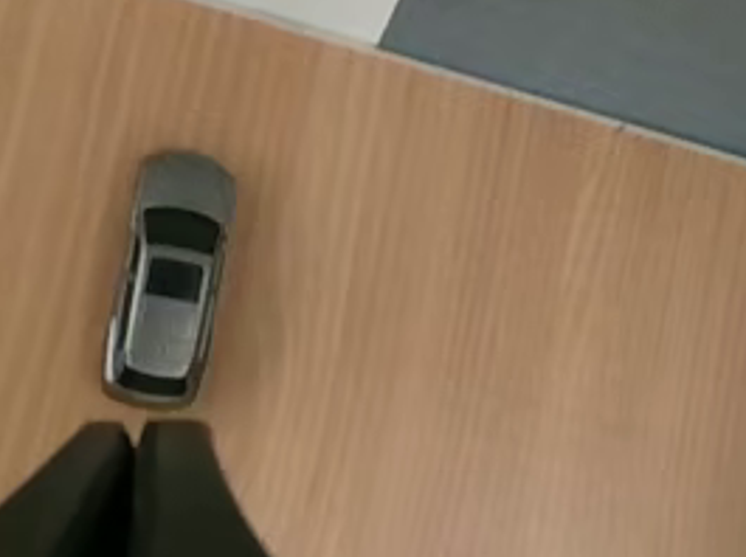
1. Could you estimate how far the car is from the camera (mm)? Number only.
272
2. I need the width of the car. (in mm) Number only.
24
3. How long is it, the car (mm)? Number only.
66
